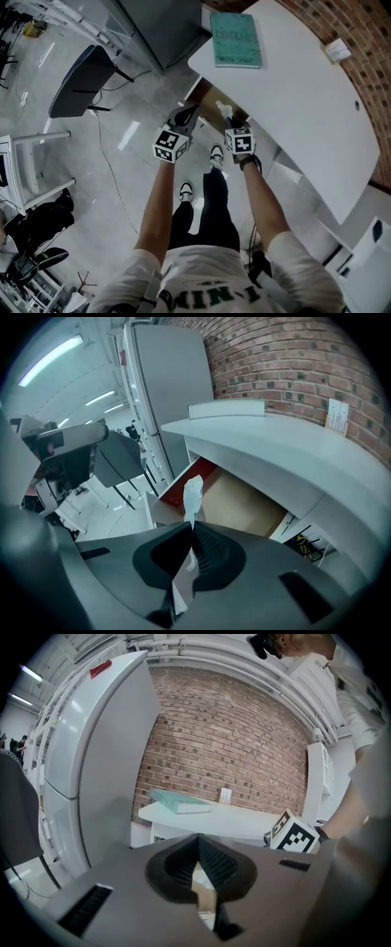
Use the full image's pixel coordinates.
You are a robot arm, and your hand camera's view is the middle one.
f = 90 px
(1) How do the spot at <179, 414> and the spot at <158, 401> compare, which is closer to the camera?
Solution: The spot at <158, 401>.
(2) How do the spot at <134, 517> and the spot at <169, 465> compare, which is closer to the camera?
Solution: The spot at <169, 465>.
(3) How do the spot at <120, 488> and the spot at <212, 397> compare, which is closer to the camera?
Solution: The spot at <212, 397>.
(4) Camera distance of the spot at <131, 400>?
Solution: 67.6 cm.
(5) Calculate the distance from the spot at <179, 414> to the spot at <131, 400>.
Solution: 64.6 cm.
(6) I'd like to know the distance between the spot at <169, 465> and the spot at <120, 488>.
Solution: 166.6 cm.
